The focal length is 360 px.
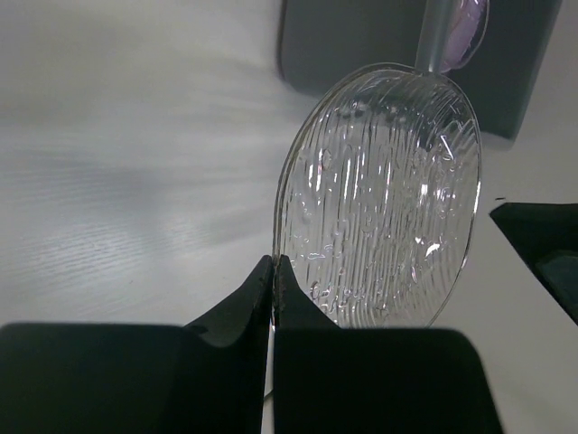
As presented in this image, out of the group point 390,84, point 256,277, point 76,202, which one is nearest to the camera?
point 256,277

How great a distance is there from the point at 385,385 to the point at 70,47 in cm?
22.3

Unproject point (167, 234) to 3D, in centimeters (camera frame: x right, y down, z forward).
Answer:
(-9.2, 1.1, 26.9)

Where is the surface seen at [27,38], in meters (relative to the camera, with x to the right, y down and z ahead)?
(-0.126, -0.088, 0.170)

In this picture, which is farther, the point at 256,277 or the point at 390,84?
the point at 390,84

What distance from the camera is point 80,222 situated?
0.21 m

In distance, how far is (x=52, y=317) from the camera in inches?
8.58

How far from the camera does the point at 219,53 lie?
25.9cm

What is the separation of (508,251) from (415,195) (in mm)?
552

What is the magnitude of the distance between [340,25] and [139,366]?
15.16 inches

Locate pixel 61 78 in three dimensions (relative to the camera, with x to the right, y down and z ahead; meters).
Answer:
(-0.120, -0.075, 0.185)

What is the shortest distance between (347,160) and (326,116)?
24mm

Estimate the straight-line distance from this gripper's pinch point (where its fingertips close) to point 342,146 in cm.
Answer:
5.9

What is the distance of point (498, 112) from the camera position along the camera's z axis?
0.58 meters

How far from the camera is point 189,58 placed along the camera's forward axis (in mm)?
240

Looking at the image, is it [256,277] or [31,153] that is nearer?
[256,277]

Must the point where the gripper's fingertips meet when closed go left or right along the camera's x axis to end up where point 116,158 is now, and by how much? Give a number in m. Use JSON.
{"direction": "left", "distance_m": 0.102}

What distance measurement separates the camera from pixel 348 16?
14.06 inches

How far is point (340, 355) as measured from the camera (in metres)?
0.03

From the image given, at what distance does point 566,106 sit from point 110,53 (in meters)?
0.65

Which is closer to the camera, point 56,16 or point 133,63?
point 56,16

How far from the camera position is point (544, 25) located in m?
0.53

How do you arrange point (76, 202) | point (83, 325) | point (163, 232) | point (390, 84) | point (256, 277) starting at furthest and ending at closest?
point (163, 232) → point (76, 202) → point (390, 84) → point (256, 277) → point (83, 325)

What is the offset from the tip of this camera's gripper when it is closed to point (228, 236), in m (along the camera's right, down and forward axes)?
(-0.049, -0.002, 0.175)

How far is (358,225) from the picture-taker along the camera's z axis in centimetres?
17.8

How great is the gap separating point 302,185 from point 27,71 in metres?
0.15

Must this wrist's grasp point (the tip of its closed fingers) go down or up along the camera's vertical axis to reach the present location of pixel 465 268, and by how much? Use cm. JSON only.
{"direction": "down", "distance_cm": 7.7}
